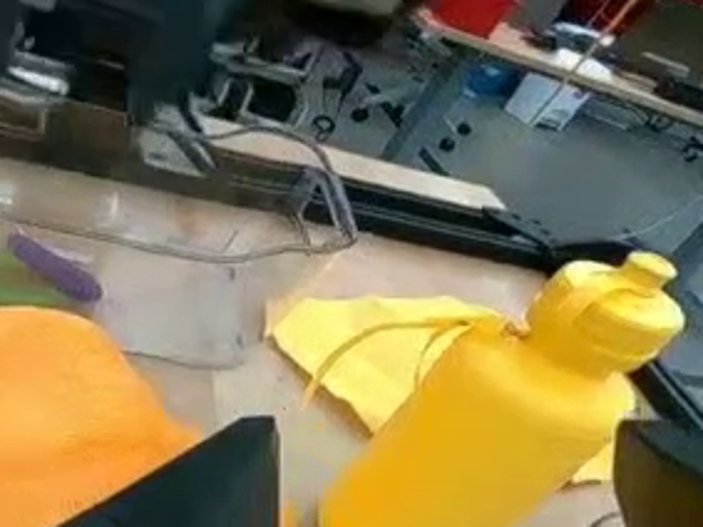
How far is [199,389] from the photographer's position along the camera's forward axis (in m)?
0.433

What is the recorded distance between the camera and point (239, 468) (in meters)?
0.088

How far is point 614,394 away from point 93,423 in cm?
20.6

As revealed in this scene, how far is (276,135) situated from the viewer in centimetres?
50.5

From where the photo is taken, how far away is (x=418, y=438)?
1.123 feet

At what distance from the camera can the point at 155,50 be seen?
0.887ft

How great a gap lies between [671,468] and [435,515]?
27.1 centimetres

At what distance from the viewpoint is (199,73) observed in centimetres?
27.7

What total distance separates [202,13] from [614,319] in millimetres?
174

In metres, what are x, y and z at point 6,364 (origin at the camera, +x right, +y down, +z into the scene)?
(-0.138, 0.041, 0.335)

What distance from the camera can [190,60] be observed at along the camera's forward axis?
10.72 inches

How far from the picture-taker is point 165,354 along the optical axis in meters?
0.443

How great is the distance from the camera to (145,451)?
346mm

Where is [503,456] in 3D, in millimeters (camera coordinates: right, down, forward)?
(59, 75, 324)

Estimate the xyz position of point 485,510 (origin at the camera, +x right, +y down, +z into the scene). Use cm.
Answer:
(5.6, 10.4, 34.4)
